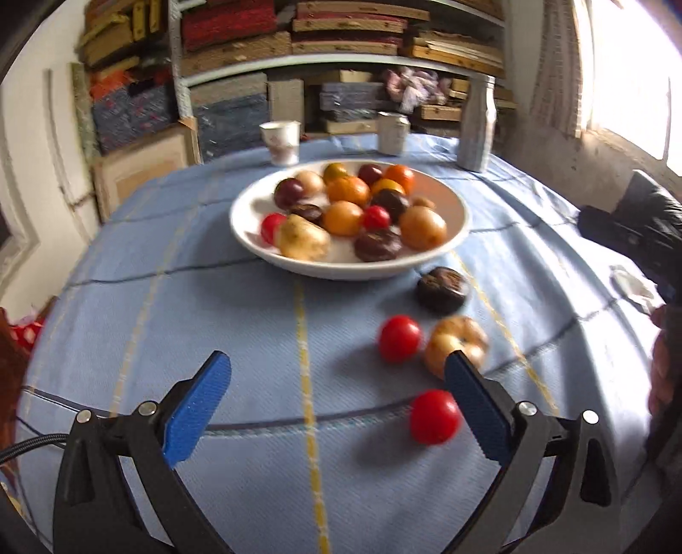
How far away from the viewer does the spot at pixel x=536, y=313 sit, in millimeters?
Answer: 186 mm.
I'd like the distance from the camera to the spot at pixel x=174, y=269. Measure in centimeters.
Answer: 24.9 cm.
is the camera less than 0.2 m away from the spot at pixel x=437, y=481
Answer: Yes.
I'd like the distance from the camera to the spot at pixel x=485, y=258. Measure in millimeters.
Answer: 245 mm.
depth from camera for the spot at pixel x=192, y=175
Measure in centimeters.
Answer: 48.6 cm.
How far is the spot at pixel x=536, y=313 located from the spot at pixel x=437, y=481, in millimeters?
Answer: 169 mm.
